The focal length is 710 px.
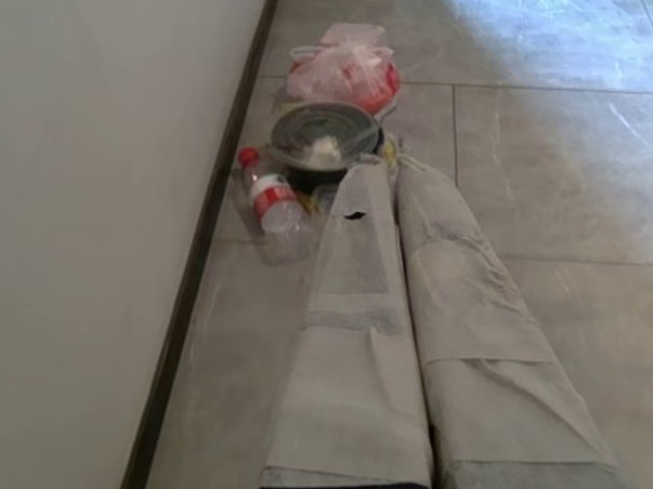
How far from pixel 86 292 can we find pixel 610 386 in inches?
24.47

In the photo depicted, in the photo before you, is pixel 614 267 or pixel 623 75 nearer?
pixel 614 267

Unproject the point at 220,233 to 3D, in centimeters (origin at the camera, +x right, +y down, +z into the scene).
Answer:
(-15.9, -1.7, 106.4)

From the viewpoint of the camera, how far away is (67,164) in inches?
23.31

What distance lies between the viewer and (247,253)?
1032 mm

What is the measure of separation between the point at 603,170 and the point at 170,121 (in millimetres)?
688

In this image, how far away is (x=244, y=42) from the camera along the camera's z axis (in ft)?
4.099

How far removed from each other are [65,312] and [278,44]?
93.1 cm

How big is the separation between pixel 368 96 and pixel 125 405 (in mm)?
644

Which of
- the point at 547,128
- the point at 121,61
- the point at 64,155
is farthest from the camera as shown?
the point at 547,128

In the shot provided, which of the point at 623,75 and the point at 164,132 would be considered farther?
the point at 623,75

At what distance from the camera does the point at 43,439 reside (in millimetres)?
575

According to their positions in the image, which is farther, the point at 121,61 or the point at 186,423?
the point at 186,423

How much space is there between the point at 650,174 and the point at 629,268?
21.5cm

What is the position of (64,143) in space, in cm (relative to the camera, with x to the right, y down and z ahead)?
(-21.7, -8.4, 58.5)

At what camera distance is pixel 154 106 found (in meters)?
0.797

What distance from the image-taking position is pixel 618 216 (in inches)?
41.83

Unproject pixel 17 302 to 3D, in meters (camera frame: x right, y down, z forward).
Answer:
(-0.226, 0.042, 0.523)

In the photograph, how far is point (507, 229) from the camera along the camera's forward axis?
41.45 inches

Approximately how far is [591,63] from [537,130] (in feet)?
0.808

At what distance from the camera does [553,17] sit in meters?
1.449

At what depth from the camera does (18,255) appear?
52.3cm

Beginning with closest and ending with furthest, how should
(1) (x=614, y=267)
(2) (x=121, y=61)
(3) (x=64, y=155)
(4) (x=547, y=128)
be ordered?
(3) (x=64, y=155) → (2) (x=121, y=61) → (1) (x=614, y=267) → (4) (x=547, y=128)
